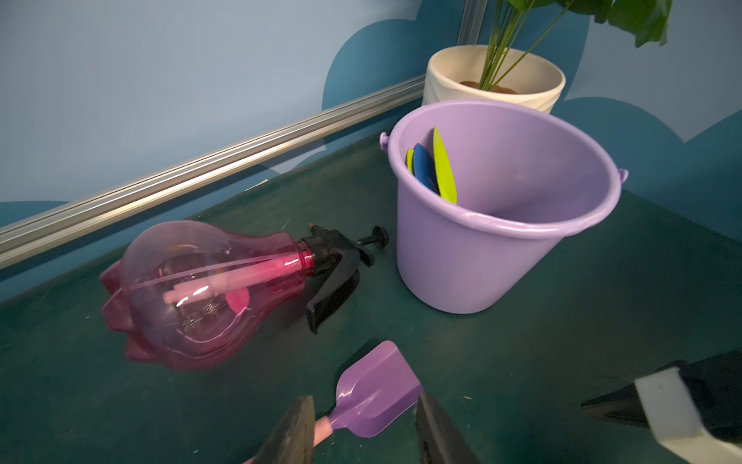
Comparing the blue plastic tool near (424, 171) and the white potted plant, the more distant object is the white potted plant.
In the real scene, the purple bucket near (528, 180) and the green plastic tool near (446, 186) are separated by 11.4 centimeters, point to point.
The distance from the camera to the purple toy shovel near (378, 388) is 28.0 centimeters.
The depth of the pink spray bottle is 22.3 centimeters.
